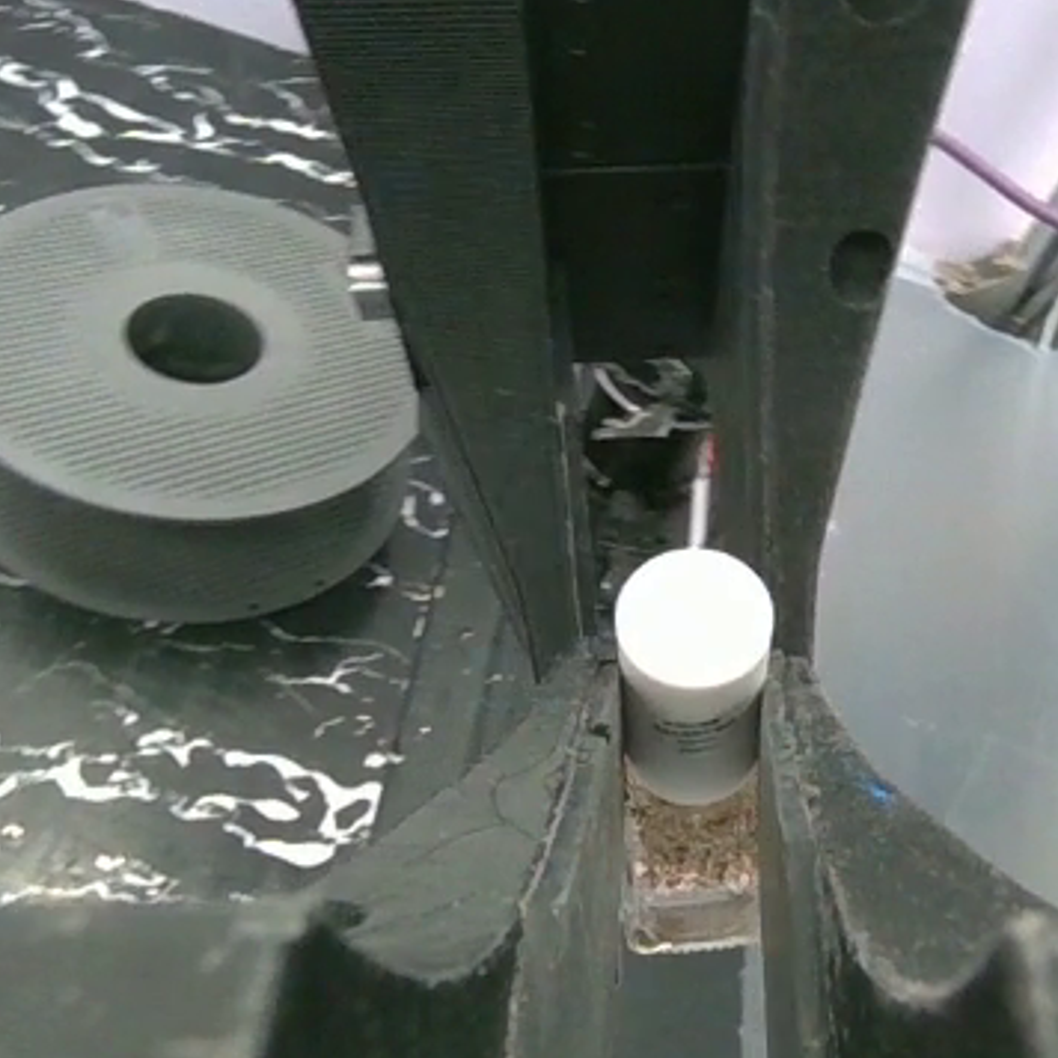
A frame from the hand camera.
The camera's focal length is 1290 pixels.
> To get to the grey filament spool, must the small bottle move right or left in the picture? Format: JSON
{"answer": "left"}
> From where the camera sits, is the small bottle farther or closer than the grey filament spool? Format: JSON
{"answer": "closer"}
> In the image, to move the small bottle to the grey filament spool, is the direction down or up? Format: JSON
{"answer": "up"}
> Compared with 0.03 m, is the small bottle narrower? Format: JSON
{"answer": true}
